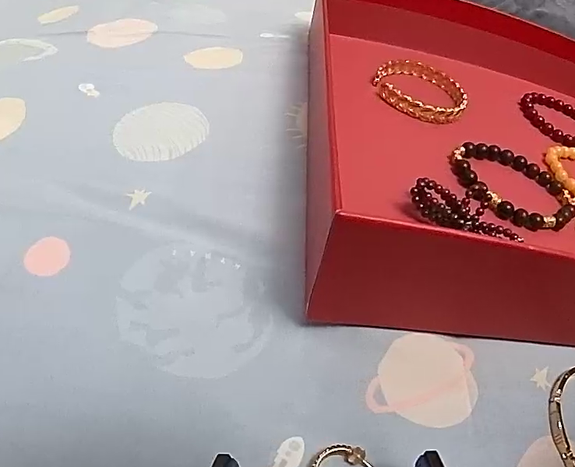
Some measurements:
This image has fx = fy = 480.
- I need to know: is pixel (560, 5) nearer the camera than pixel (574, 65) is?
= no
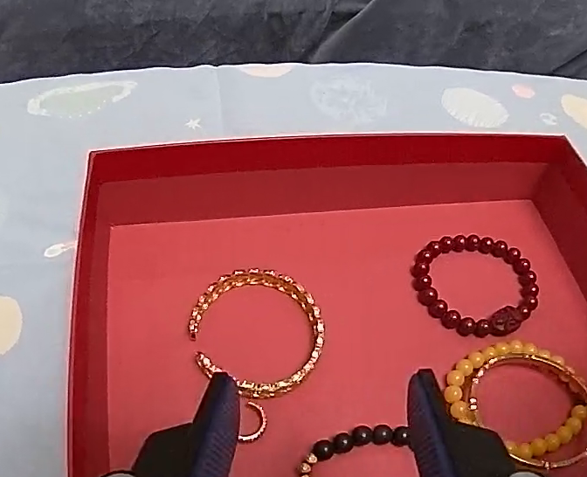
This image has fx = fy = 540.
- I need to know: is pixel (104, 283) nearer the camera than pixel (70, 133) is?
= yes
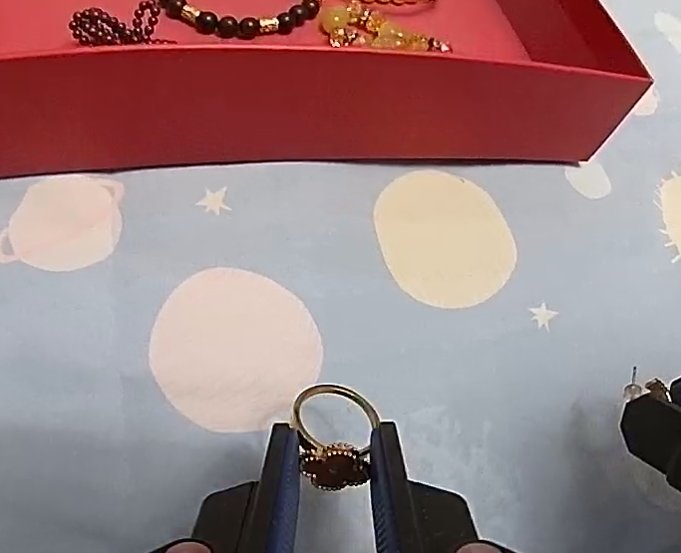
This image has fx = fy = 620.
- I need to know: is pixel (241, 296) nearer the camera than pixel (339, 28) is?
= yes
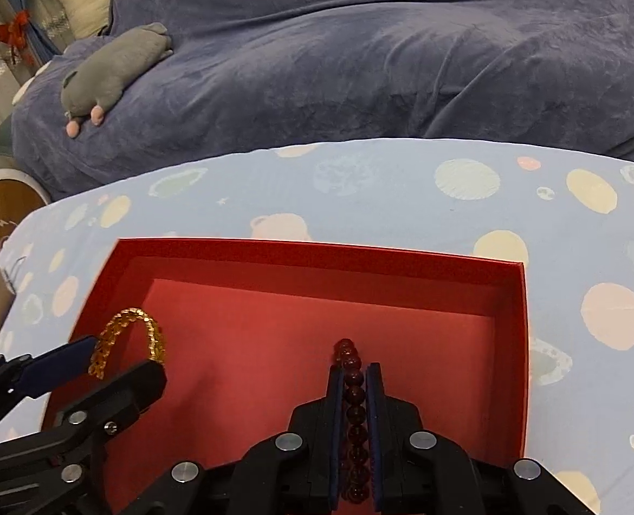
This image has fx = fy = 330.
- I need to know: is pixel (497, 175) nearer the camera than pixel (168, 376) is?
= no
